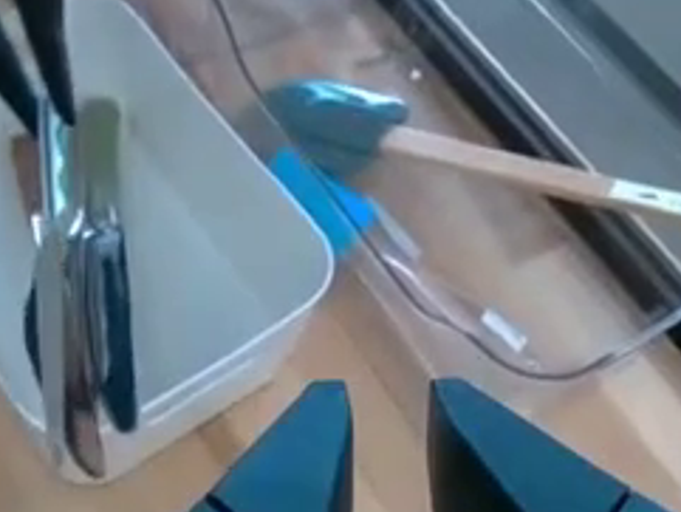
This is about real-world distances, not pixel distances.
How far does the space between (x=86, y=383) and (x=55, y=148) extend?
101 millimetres

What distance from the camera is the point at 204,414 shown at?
39.8 centimetres

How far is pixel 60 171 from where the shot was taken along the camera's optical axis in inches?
15.20

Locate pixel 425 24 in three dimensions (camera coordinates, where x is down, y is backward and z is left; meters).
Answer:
(-0.140, -0.563, -0.051)

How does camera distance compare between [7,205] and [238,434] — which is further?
[7,205]

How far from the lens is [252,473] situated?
7.9 centimetres

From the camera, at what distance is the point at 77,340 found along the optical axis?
35.4 cm

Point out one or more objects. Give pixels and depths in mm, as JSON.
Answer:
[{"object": "wooden-handled blue brush", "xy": [549, 168], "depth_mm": 436}]

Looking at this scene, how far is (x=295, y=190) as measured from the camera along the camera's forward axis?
0.46m

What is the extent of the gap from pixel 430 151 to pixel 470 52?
0.403 feet

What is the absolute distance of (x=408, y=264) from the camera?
1.566 ft

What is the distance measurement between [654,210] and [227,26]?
0.27 metres

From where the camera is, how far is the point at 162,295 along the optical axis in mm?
440

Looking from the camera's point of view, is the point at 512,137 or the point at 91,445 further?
the point at 512,137

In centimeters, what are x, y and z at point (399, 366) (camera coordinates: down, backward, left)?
(5.3, -44.4, -2.8)

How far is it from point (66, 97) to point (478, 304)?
0.22m

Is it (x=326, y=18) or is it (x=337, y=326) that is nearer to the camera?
(x=337, y=326)

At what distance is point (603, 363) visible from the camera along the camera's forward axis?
18.33 inches
